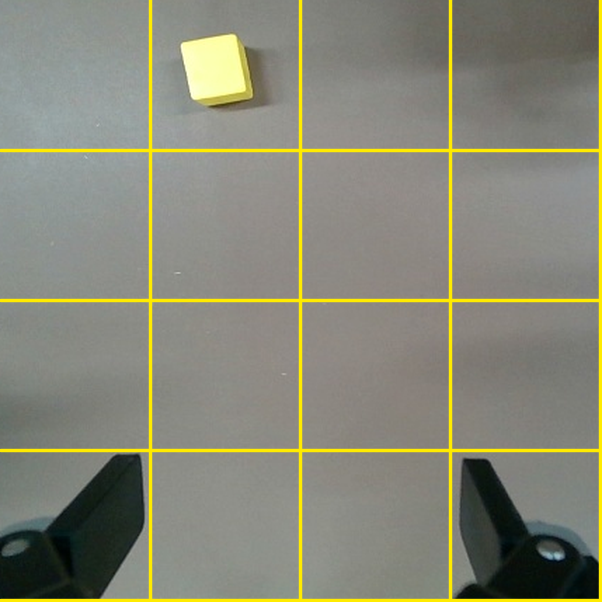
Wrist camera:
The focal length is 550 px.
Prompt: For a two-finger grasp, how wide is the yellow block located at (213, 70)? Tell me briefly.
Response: 0.055m

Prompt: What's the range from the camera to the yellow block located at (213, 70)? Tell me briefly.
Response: Approximately 0.471m.

